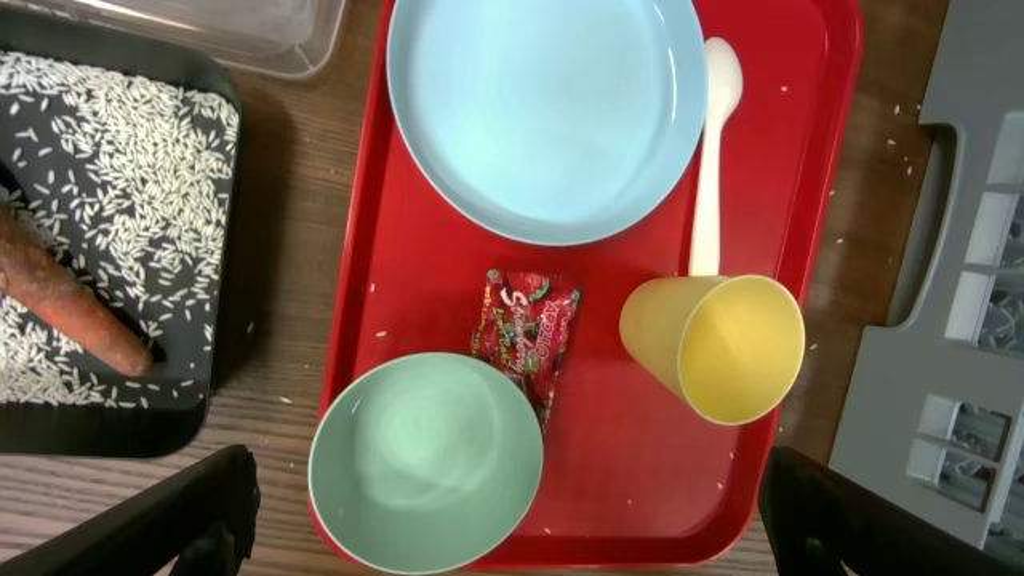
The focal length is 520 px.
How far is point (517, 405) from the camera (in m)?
0.283
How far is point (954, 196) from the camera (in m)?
0.345
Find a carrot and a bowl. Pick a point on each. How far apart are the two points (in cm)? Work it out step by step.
Carrot: at (37, 282), depth ≈ 23.1 cm
Bowl: at (428, 448), depth ≈ 30.8 cm
Offset in the image plane ≈ 19.0 cm
Depth offset = 30.8 - 23.1 = 7.7 cm
Total distance = sqrt(offset in the image plane^2 + depth offset^2) = sqrt(19.0^2 + 7.7^2) = 20.5 cm
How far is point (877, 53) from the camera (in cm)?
36.2
